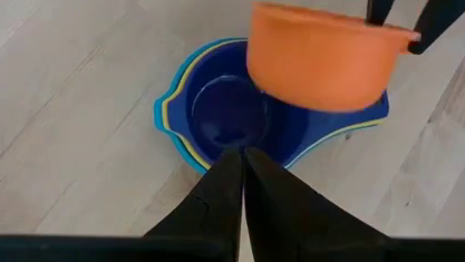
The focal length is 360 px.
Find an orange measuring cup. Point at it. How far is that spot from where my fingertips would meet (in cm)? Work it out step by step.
Where the fingertips would meet: at (239, 162), depth ≈ 11.0 cm
Orange measuring cup: at (322, 56), depth ≈ 14.4 cm
Forward = object depth - fingertip depth = 14.4 - 11.0 = 3.4 cm
Right of the fingertips ≈ 3.6 cm
Down from the fingertips ≈ -3.6 cm
Distance = √(forward² + right² + down²) = √(3.4² + 3.6² + (-3.6)²) = 6.1 cm
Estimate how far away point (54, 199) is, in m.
0.23
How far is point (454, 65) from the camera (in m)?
0.30
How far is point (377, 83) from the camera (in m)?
0.15
